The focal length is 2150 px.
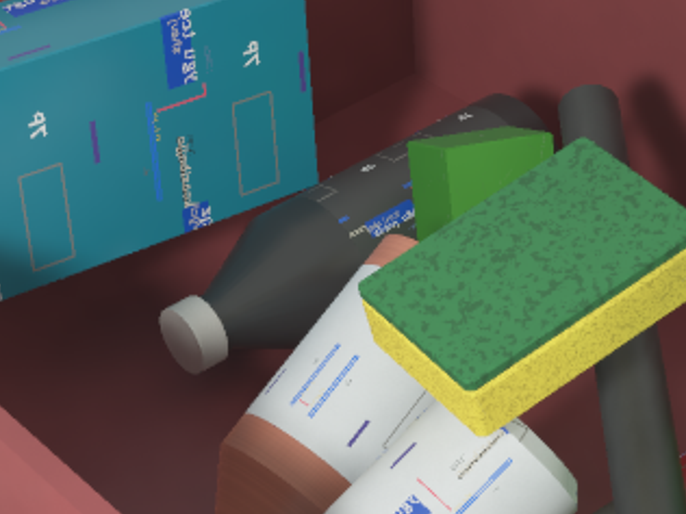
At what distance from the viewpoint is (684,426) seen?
0.88 metres

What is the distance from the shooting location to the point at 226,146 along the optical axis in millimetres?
896

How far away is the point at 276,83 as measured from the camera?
0.90m

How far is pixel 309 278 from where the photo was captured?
886 mm

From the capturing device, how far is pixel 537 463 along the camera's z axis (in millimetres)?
706
